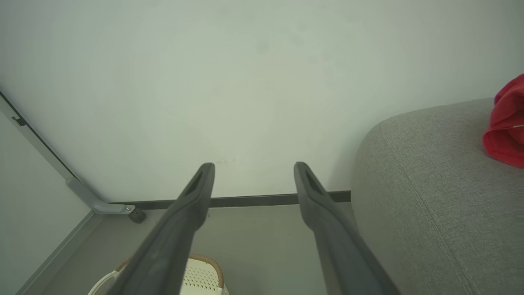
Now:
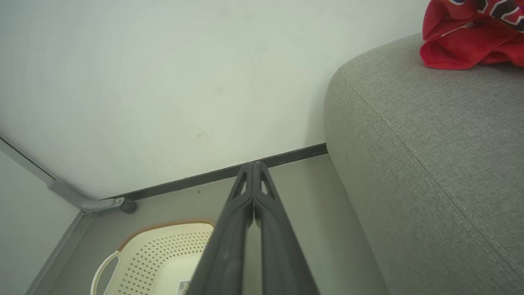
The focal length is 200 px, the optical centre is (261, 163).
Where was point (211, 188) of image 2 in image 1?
[221, 214]
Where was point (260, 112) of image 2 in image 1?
[285, 150]
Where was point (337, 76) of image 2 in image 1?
[376, 133]
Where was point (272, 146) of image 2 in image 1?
[291, 184]
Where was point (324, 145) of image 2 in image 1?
[348, 193]
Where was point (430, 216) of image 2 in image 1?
out of view
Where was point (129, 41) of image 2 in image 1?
[167, 65]
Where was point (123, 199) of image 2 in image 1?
[133, 207]
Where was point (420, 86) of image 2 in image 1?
[479, 181]
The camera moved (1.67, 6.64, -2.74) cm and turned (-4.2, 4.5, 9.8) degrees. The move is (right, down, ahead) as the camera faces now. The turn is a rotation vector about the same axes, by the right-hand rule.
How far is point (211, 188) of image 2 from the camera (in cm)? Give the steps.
Match in image 1: (221, 214)
Lens distortion: small
Without the rotation = (221, 214) rotated by (4.2, -4.5, -9.8) degrees = (213, 207)
Disparity in y = 207 - 188 = 19 px
Pixels from centre = 207 - 163 = 44 px
Depth = (focal length × move down - pixels from centre × move ahead) / disparity = (200 × 6.64 - 44 × (-2.74)) / 19 = (1328 - (-120.56)) / 19 = 1448.56 / 19 = 76.2 cm
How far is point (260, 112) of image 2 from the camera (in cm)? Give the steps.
Match in image 1: (285, 150)
Lens distortion: small
Without the rotation = (285, 150) rotated by (4.2, -4.5, -9.8) degrees = (266, 133)
Disparity in y = 133 - 112 = 21 px
Pixels from centre = 133 - 163 = -30 px
Depth = (focal length × move down - pixels from centre × move ahead) / disparity = (200 × 6.64 - (-30) × (-2.74)) / 21 = (1328 - 82.2) / 21 = 1245.8 / 21 = 59.3 cm
